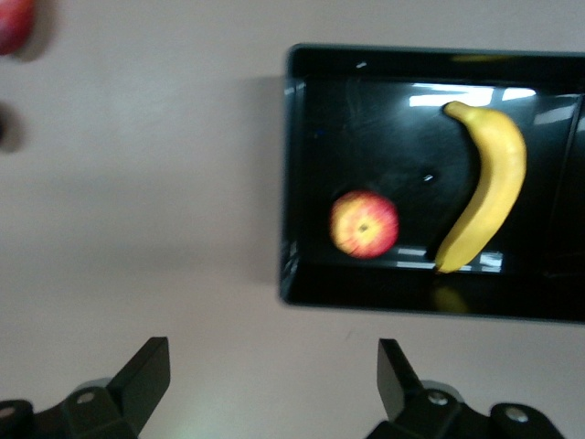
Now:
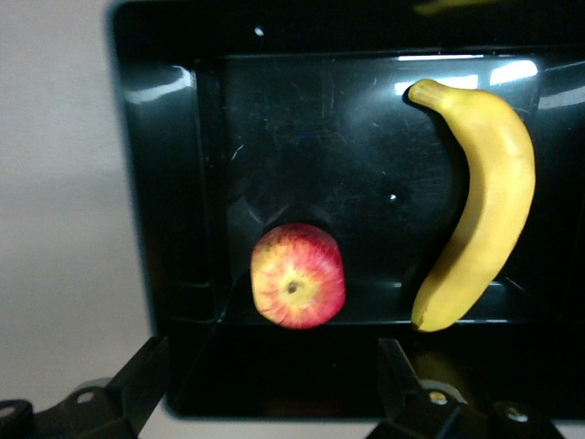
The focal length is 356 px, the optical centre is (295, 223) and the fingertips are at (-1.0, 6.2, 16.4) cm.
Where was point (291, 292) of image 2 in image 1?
[362, 231]
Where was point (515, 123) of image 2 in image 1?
[516, 133]
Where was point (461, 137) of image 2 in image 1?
[476, 140]
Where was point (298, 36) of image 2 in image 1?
[381, 67]
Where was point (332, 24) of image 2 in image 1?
[405, 63]
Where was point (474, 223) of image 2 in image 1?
[483, 197]
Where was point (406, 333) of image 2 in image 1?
[429, 274]
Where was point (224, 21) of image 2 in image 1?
[343, 58]
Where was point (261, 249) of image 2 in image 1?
[342, 204]
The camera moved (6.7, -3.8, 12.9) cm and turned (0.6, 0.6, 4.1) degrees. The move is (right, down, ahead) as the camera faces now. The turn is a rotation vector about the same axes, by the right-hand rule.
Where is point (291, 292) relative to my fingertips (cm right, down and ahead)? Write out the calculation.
Same point in image 1: (362, 231)
Lens distortion: small
With the camera's turn undone = (362, 231) rotated by (-0.6, -0.6, -4.1) degrees = (359, 230)
Disparity in x = 359 − 291 = 68 px
Pixels from centre = 359 − 295 = 64 px
Depth = (focal length × move right − pixels from centre × move ahead) / disparity = (356 × 6.7 − 64 × 12.9) / 68 = (2385.2 − 825.6) / 68 = 1559.6 / 68 = 22.9 cm
Right of the camera = (x − centre x) × depth / focal length = (291 − 295) × 22.9 / 356 = -0.3 cm
Down from the camera = (y − centre y) × depth / focal length = (292 − 223) × 22.9 / 356 = 4.4 cm
Offset = (right, down, depth) − fingertips = (-0.3, 4.4, 22.9) − (-1.0, 6.2, 16.4) = (0.7, -1.8, 6.5) cm
Is that point where the fingertips would close? no
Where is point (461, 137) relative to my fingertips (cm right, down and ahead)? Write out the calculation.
Same point in image 1: (476, 140)
Lens distortion: small
With the camera's turn undone = (476, 140) rotated by (-0.6, -0.6, -4.1) degrees = (465, 132)
Disparity in y = 132 − 137 = -5 px, too small to triangulate
Depth by eye ≈ 24.3 cm
Right of the camera = (x − centre x) × depth / focal length = (461 − 295) × 24.3 / 356 = 11.3 cm
Down from the camera = (y − centre y) × depth / focal length = (137 − 223) × 24.3 / 356 = -5.9 cm
Offset = (right, down, depth) − fingertips = (11.3, -5.9, 24.3) − (-1.0, 6.2, 16.4) = (12.3, -12.1, 7.9) cm
Is that point where the fingertips would close? no
